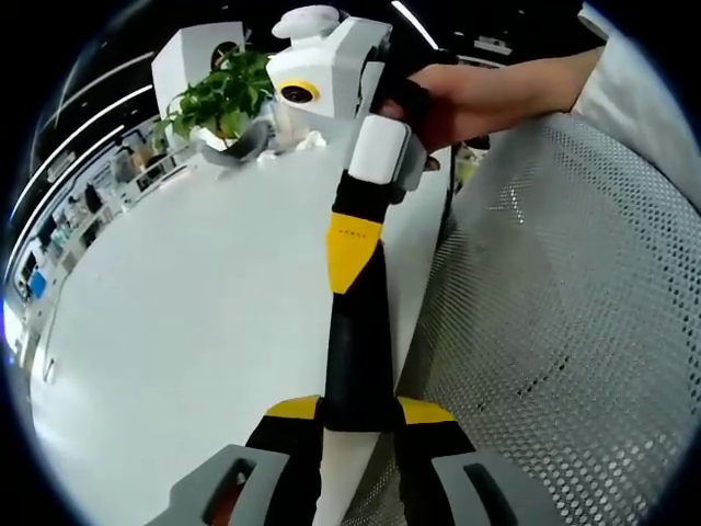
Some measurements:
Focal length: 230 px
[request] The black remote control seen at (362, 351) is how far from the camera, in centimetres? Just the number.
[reply] 12.9
[request] What's the distance to the white table seen at (197, 307) from the camera position, in centimetres? Just the number.
[reply] 17.8
[request] Looking at this photo, would you say pixel (308, 418) is nearer to the camera than pixel (237, 206)? True or false?
[reply] True.
[request] What's the distance to pixel (282, 392) from the camera position, in centimetres? Just the number.
[reply] 12.8
[request] Camera distance of pixel (206, 224), in centimetres? Just the number.
[reply] 27.9
[request] Distance of pixel (280, 411) relative to the white table seen at (197, 307), in centimetres? Just the number.
[reply] 15.6
[request] What's the range from the camera to pixel (280, 411), in centimetres? Just the number.
[reply] 8.4
